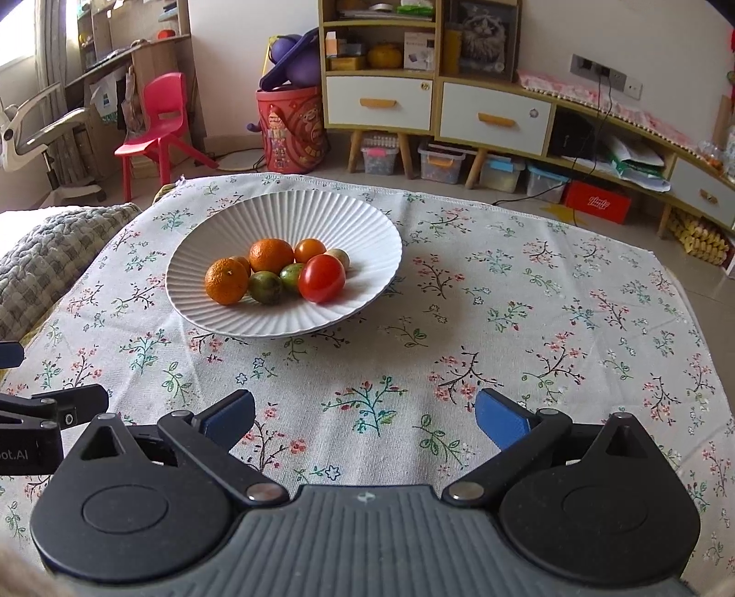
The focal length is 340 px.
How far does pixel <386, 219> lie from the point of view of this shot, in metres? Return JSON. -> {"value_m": 0.314}
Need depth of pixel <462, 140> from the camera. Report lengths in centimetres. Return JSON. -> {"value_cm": 100.5}
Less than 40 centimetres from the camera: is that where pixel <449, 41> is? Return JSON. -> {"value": false}
